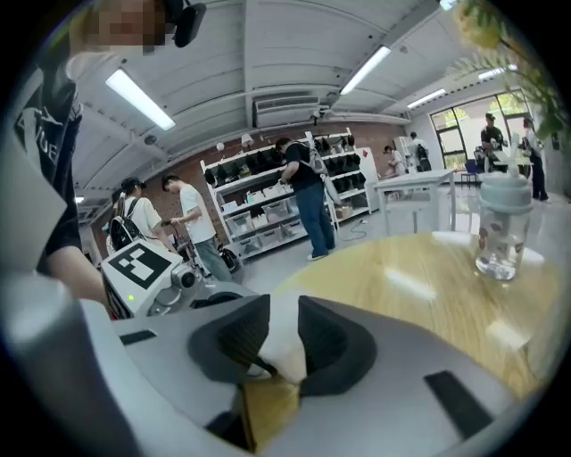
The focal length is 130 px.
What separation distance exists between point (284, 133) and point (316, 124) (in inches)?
29.84

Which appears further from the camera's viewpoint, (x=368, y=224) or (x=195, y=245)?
(x=368, y=224)

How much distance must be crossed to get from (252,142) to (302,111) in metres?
1.322

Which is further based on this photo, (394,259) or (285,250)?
(285,250)

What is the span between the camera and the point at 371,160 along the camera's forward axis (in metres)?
2.635

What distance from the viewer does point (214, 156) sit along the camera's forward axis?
250.8 cm

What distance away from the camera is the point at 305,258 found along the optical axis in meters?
1.960

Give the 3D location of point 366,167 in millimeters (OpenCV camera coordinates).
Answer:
(1769, -1421, 2625)

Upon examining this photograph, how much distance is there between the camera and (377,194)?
2.782m

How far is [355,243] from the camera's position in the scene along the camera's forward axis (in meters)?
1.878

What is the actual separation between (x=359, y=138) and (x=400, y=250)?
14.068 ft

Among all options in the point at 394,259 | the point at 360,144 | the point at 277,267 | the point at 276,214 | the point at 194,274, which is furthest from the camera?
the point at 360,144

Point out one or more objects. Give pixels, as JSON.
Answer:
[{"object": "white lid", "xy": [285, 351]}, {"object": "jar", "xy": [505, 222]}]

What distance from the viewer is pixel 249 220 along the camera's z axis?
7.178 feet

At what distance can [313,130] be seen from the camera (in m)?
2.841

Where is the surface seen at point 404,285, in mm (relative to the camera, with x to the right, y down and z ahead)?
(202, 96, 179)

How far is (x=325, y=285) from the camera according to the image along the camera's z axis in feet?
0.832

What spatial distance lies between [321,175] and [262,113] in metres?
1.839
